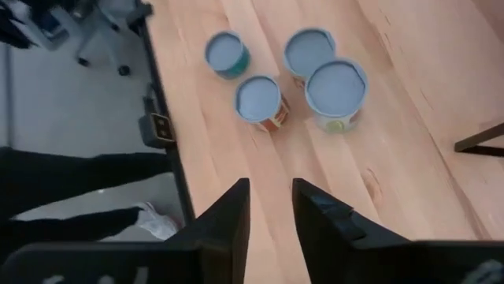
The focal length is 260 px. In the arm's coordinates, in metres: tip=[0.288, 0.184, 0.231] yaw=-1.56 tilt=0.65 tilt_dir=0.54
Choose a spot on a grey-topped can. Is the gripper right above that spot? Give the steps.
Grey-topped can: pixel (310, 46)
Spot straight below the gripper: (325, 192)
Error right in the image ~ -0.004 m
Error up in the image ~ 0.178 m
Image right, in the arm's axes = (cos(yaw), sin(yaw)) = (cos(-1.56), sin(-1.56)) = (0.011, -1.000)
Image up, in the arm's axes = (-sin(yaw), cos(yaw)) = (1.000, 0.011)
Move = error right * image right + error up * image up = -0.004 * (0.011, -1.000) + 0.178 * (1.000, 0.011) = (0.178, 0.006) m
Target = tip + move = (0.288, 0.184) + (0.178, 0.006) = (0.466, 0.190) m
Length of the move = sqrt(0.178**2 + 0.006**2) = 0.178 m
Lined up (within 0.02 m)? 0.178 >= 0.02, so no
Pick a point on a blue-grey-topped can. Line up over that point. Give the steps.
Blue-grey-topped can: pixel (226, 51)
Spot straight below the gripper: (325, 192)
Error right in the image ~ -0.132 m
Error up in the image ~ 0.209 m
Image right, in the arm's axes = (cos(yaw), sin(yaw)) = (cos(-1.56), sin(-1.56)) = (0.011, -1.000)
Image up, in the arm's axes = (-sin(yaw), cos(yaw)) = (1.000, 0.011)
Move = error right * image right + error up * image up = -0.132 * (0.011, -1.000) + 0.209 * (1.000, 0.011) = (0.208, 0.134) m
Target = tip + move = (0.288, 0.184) + (0.208, 0.134) = (0.496, 0.318) m
Length of the move = sqrt(0.208**2 + 0.134**2) = 0.247 m
Lined up before the move (within 0.02 m)? 0.247 >= 0.02, so no
